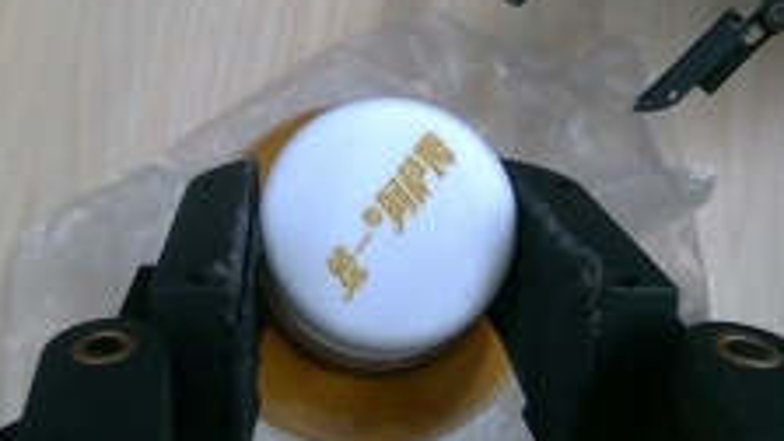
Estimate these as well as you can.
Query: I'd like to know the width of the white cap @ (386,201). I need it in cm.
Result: 3.0 cm
